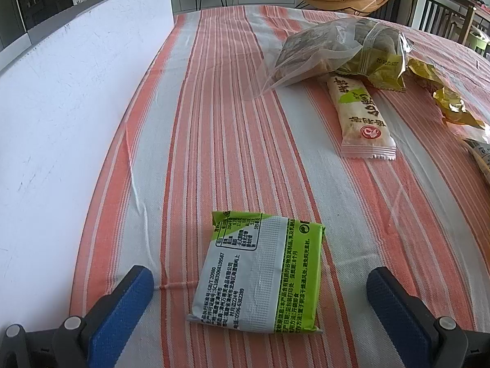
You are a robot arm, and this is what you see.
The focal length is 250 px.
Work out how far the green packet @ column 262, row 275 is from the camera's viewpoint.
Looking through the camera, the green packet @ column 262, row 275 is about 3.8 inches away.

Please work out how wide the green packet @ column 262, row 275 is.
The estimated width of the green packet @ column 262, row 275 is 1.9 inches.

